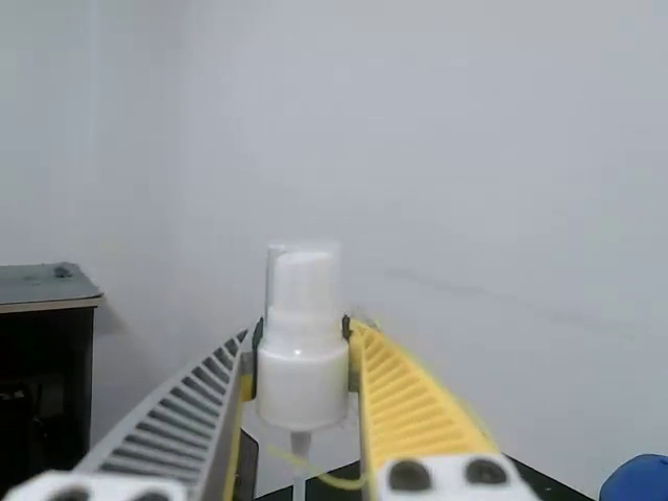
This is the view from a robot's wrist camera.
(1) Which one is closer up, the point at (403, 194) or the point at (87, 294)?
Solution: The point at (403, 194)
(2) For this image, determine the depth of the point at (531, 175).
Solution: 72.1 centimeters
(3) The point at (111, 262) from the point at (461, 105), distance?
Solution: 122.9 centimeters
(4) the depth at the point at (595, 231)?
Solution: 66.7 centimeters
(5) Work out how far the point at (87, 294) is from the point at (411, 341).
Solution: 105.0 centimeters
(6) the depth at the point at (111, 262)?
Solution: 155.2 centimeters
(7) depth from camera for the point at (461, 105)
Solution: 79.0 centimeters
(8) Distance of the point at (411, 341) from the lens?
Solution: 89.0 centimeters
